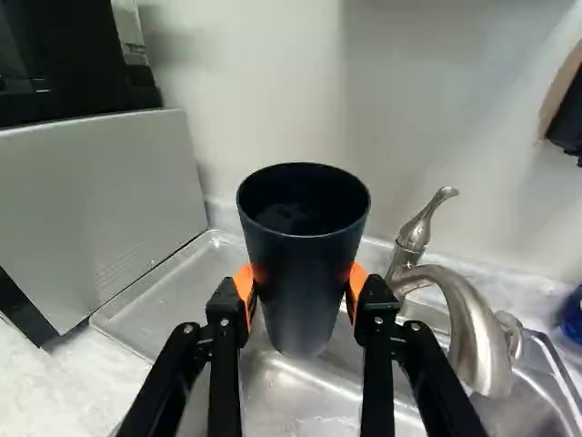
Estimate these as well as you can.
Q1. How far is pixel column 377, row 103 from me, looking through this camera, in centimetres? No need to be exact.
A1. The camera is 38 centimetres from pixel column 377, row 103.

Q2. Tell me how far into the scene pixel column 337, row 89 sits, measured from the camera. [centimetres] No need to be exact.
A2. 39 centimetres.

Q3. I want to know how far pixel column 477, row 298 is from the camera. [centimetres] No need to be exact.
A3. Somewhere near 22 centimetres.

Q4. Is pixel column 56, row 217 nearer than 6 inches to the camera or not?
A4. No

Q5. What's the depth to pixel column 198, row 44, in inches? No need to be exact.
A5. Depth: 17 inches.

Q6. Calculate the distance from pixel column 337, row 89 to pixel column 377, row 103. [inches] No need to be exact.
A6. About 3 inches.

